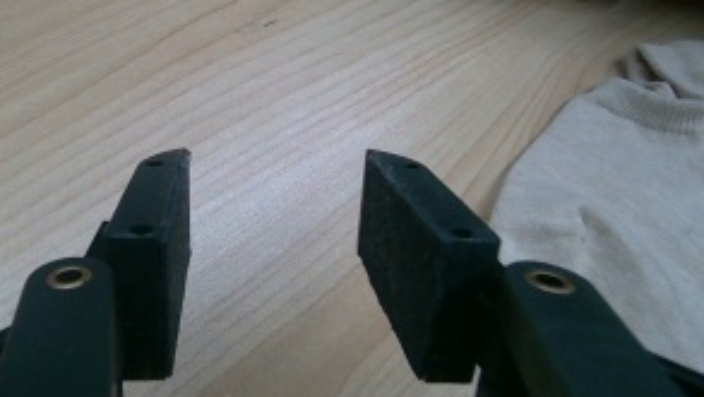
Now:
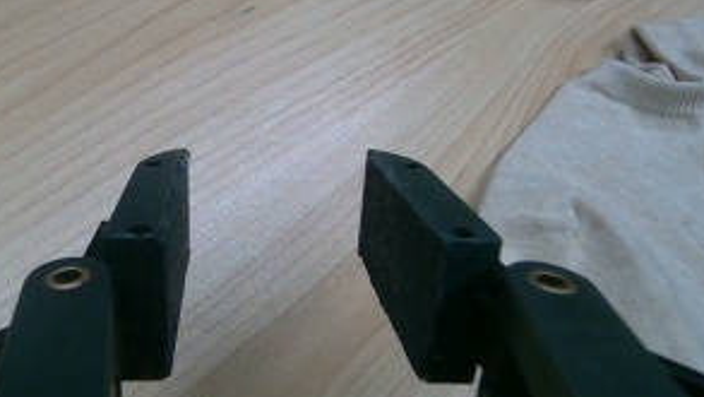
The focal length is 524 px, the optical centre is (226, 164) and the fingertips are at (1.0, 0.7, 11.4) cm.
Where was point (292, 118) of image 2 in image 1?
[313, 126]
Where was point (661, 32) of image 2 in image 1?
[663, 53]
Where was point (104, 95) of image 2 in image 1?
[134, 99]
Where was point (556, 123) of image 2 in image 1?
[563, 136]
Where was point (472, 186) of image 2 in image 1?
[484, 193]
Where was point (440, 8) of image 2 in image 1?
[454, 25]
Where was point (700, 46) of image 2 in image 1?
[700, 67]
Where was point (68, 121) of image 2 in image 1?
[100, 124]
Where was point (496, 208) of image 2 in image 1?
[507, 213]
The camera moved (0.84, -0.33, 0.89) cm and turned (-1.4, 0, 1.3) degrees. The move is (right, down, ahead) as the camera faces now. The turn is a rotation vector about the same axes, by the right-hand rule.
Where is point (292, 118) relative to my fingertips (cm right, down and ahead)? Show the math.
In image 1: (313, 126)
Lens distortion: small
With the camera's turn undone = (313, 126) rotated by (1.4, 0, -1.3) degrees = (312, 111)
Shift in x = 312 - 292 = 20 px
Pixels from centre = 312 - 226 = 86 px
Depth = (focal length * move right - pixels from centre * move ahead) / shift = (524 * 0.84 - 86 * 0.89) / 20 = (440.16 - 76.54) / 20 = 363.62 / 20 = 18.2 cm
Right of the camera = (x - centre x) * depth / focal length = (292 - 226) * 18.2 / 524 = 2.3 cm
Down from the camera = (y - centre y) * depth / focal length = (118 - 164) * 18.2 / 524 = -1.6 cm
Offset = (right, down, depth) - fingertips = (2.3, -1.6, 18.2) - (1.0, 0.7, 11.4) = (1.3, -2.3, 6.8) cm
Would closing now pinch that exact spot? no
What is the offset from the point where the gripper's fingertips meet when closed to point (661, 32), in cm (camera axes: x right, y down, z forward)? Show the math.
In image 1: (663, 53)
Lens distortion: small
With the camera's turn undone = (663, 53) rotated by (1.4, 0, -1.3) degrees = (663, 30)
Shift in x = 663 - 661 = 2 px, too small to triangulate
Depth ≈ 19.0 cm
Right of the camera ≈ 16.0 cm
Down from the camera ≈ -4.8 cm
Offset = (right, down, depth) - fingertips = (16.0, -4.8, 19.0) - (1.0, 0.7, 11.4) = (15.0, -5.5, 7.6) cm
Would closing now pinch that exact spot? no
